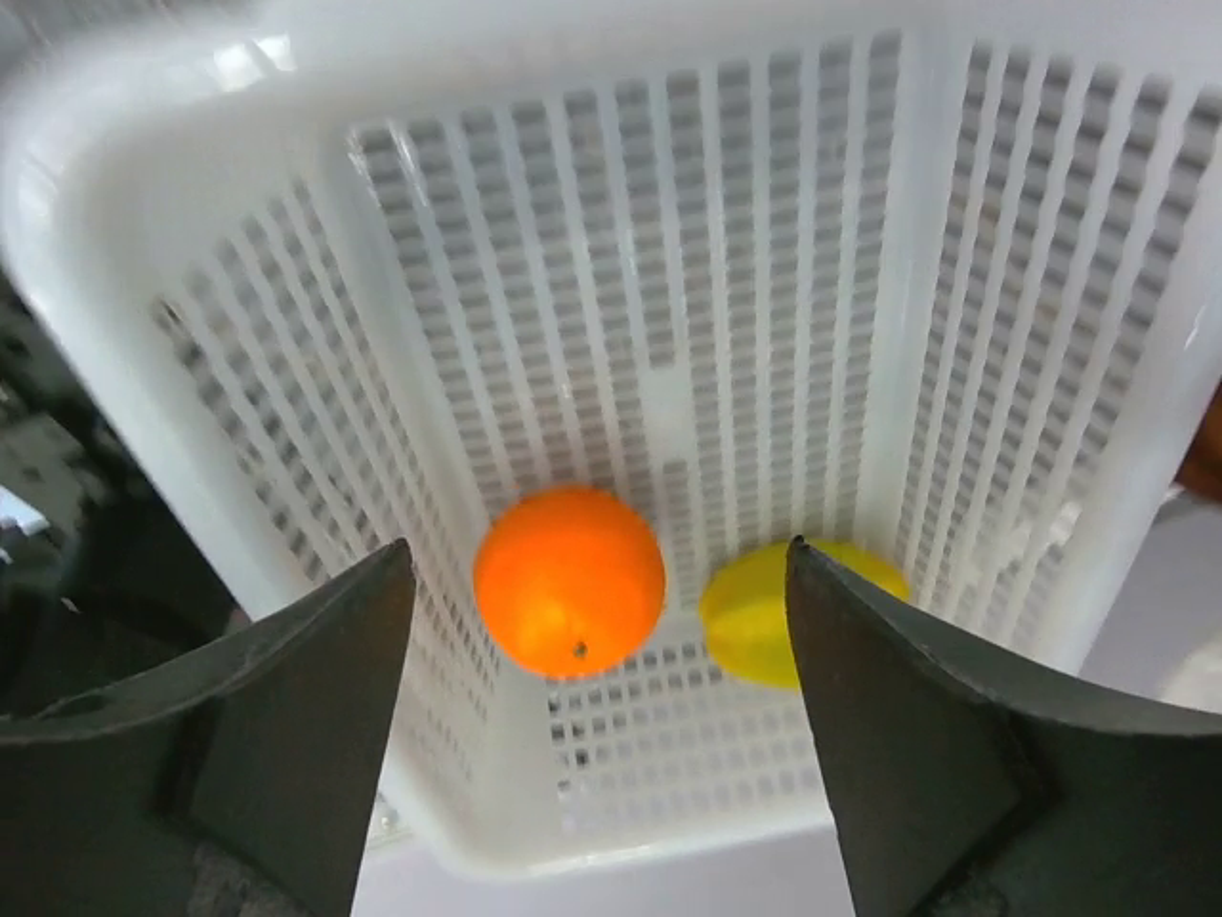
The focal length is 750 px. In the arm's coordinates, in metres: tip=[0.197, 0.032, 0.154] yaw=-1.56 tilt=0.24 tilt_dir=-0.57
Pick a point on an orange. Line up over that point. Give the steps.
Orange: at (569, 574)
Going straight down, the gripper lands at: (545, 270)
Offset right in the picture ≈ 0.000 m
Offset up in the picture ≈ -0.096 m
Picture right, in the arm's axes = (cos(yaw), sin(yaw)) = (cos(-1.56), sin(-1.56)) = (0.011, -1.000)
Picture up, in the arm's axes = (-sin(yaw), cos(yaw)) = (1.000, 0.011)
Move = offset right × picture right + offset up × picture up = 0.000 × (0.011, -1.000) + (-0.096) × (1.000, 0.011) = (-0.096, -0.001) m
Goal = tip + move = (0.197, 0.032) + (-0.096, -0.001) = (0.101, 0.031) m
Distance to move = √((-0.096)² + (-0.001)²) = 0.096 m
Lined up already (within 0.02 m)? 0.096 ≥ 0.02, so no
